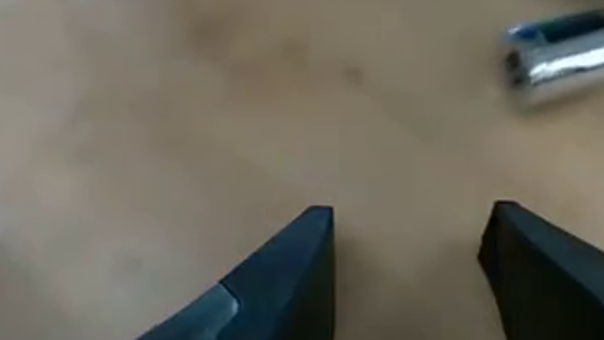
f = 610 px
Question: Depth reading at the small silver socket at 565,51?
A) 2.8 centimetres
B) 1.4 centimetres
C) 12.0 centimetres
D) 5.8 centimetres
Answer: C

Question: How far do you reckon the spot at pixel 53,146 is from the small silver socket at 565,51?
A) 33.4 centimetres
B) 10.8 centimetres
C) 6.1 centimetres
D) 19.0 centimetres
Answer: B

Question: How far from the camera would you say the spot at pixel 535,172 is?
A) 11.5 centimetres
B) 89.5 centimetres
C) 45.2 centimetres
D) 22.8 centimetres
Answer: A

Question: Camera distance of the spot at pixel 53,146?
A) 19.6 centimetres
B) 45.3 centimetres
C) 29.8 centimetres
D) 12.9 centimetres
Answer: D

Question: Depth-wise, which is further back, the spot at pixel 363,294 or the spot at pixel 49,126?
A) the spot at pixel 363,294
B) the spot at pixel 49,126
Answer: B

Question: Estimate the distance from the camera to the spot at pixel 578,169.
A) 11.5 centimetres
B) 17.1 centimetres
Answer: A

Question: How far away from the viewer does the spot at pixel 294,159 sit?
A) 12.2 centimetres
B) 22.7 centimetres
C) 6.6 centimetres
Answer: A

